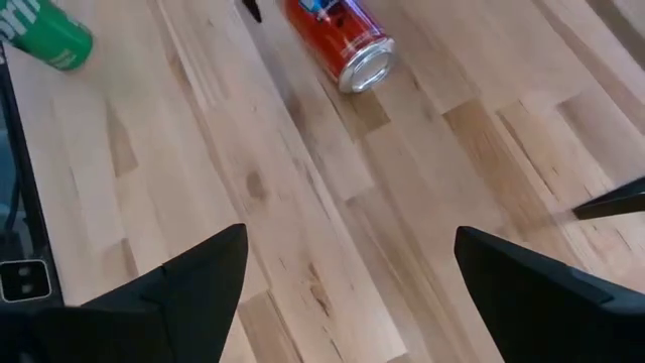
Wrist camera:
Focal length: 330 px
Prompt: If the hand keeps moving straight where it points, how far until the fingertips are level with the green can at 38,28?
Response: That'd be 28.9 cm.

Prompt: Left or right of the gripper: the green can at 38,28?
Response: I'd say left.

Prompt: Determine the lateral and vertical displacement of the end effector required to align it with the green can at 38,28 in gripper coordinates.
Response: Shift 32.5 cm to the left and 8.7 cm up.

